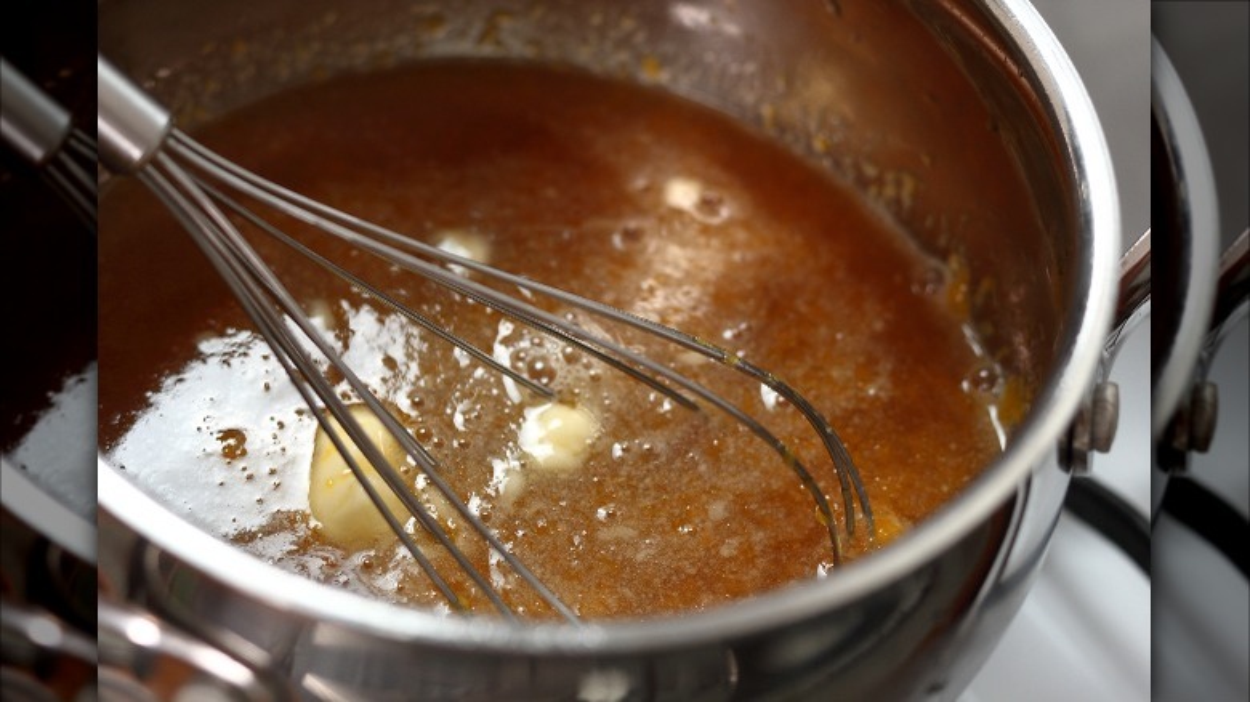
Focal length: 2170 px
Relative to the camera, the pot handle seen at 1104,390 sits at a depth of 0.348 m.
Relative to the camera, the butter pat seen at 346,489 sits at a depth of 0.400 m.
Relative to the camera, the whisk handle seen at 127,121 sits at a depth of 0.343 m.
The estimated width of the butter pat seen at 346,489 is 0.017 m.
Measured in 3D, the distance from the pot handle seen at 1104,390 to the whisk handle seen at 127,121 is 0.162 m.
